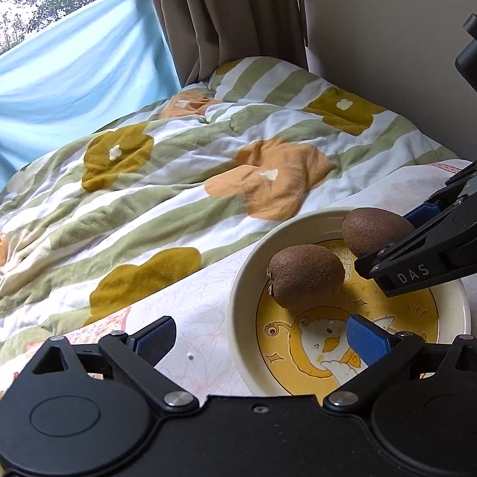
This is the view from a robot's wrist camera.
If I'm looking through this camera, how far away is the flowered quilt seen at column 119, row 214 in cm? Roughly is fine. -> 60 centimeters
More than 8 centimeters wide: is that true of the kiwi seen at column 305, row 275? Reply YES or NO. -> NO
Say the depth of the cream-and-yellow plate. I need it in cm. Roughly is fine. -> 22 centimeters
